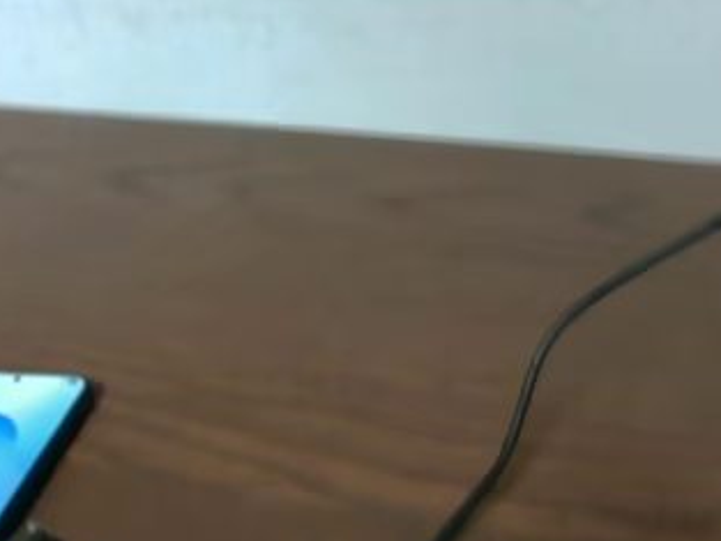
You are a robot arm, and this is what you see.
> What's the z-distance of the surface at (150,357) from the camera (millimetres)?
It's about 384 mm away.
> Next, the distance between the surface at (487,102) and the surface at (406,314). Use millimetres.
Straight line: 226 mm.
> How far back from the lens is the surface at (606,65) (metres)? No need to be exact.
Roughly 0.52 m from the viewpoint.
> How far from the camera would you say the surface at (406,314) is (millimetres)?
That's 401 mm.
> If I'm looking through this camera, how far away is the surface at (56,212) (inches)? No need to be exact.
Depth: 20 in.
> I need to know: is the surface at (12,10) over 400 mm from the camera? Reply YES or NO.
YES
